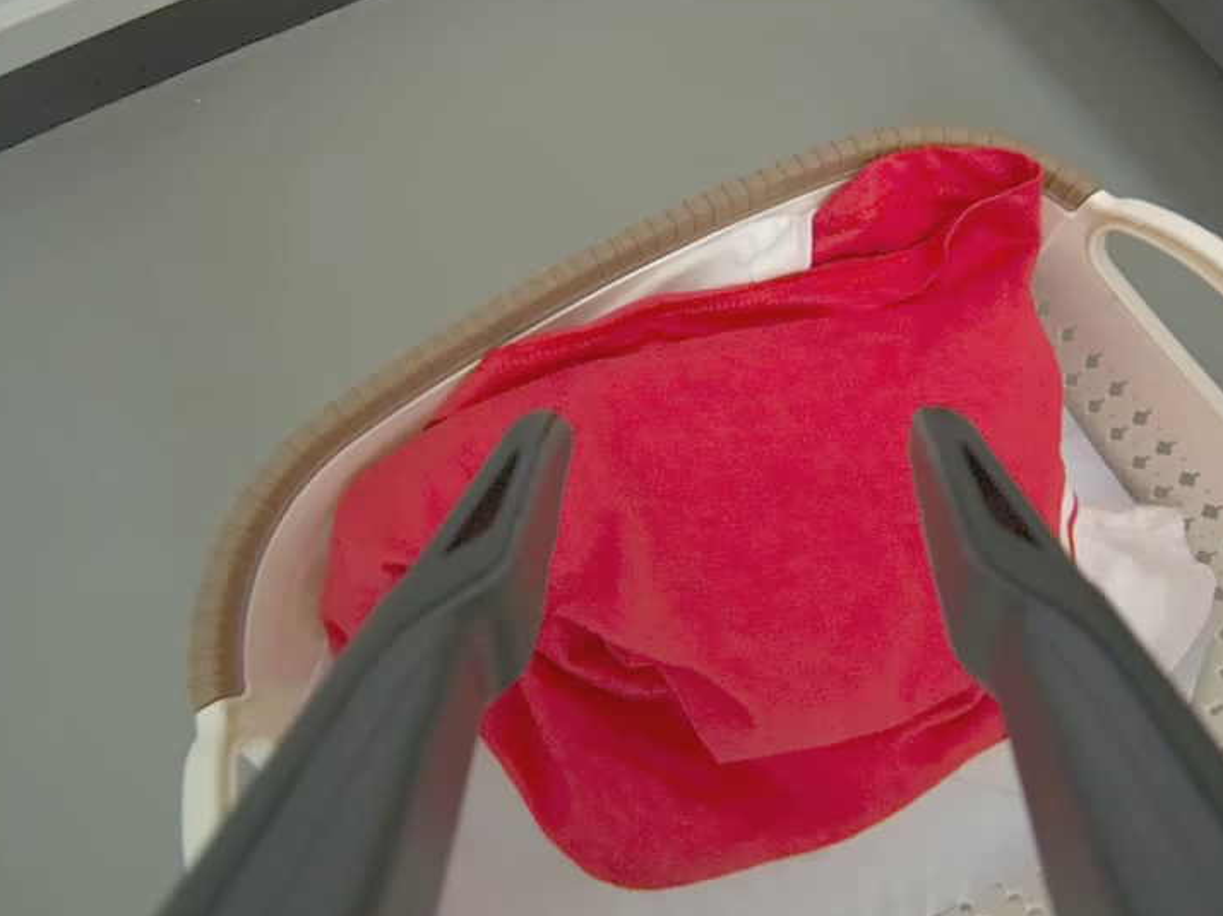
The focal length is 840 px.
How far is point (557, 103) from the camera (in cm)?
44.8
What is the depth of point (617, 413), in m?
0.226
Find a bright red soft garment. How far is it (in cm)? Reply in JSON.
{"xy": [747, 702], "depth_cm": 20.0}
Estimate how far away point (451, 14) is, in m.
0.467
